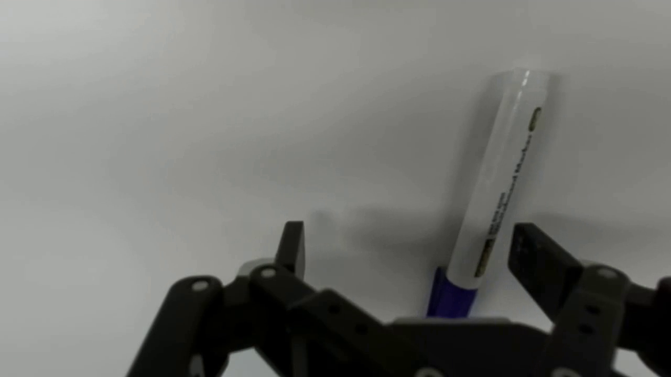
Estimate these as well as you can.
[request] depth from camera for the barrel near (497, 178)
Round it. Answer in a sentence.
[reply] From the viewpoint of this photo, the barrel near (497, 178) is 6 inches away.
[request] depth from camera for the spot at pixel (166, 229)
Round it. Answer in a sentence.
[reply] From the viewpoint of this photo, the spot at pixel (166, 229) is 8 inches away.
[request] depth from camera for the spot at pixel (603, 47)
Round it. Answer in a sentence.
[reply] From the viewpoint of this photo, the spot at pixel (603, 47) is 6 inches away.
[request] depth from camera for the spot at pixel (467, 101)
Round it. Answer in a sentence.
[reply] From the viewpoint of this photo, the spot at pixel (467, 101) is 6 inches away.
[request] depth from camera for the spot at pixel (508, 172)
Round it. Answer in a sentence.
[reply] From the viewpoint of this photo, the spot at pixel (508, 172) is 6 inches away.
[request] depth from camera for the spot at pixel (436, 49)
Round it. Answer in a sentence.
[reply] From the viewpoint of this photo, the spot at pixel (436, 49) is 6 inches away.
